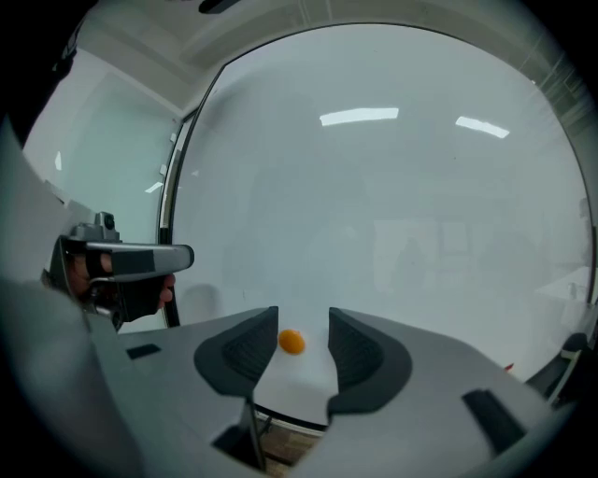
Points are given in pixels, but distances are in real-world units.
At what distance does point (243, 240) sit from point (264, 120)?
17.6 cm

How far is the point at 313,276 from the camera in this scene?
144mm

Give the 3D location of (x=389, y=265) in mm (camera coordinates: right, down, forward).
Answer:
(85, 27, 122)

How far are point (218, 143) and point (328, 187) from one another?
21.4 cm

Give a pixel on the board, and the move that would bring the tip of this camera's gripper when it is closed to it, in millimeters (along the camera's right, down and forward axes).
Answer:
(392,206), offset (95, -83, 14)

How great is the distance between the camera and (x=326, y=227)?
14.1cm

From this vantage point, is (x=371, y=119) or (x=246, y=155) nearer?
(x=371, y=119)

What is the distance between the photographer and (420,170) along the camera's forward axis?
110 mm

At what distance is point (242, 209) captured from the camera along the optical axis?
0.173m

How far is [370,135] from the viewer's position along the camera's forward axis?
125mm

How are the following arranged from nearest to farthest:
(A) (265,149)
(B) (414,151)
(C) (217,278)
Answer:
(B) (414,151), (A) (265,149), (C) (217,278)

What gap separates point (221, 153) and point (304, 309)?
25.9cm

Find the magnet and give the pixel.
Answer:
(291, 343)

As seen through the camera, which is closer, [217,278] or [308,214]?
[308,214]

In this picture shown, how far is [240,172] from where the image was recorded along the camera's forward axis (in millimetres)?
177

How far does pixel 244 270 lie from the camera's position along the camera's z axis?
17.2cm

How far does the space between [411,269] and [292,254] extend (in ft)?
0.402

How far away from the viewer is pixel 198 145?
0.714 ft

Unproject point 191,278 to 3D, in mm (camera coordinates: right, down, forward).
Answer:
(-197, 73, 209)
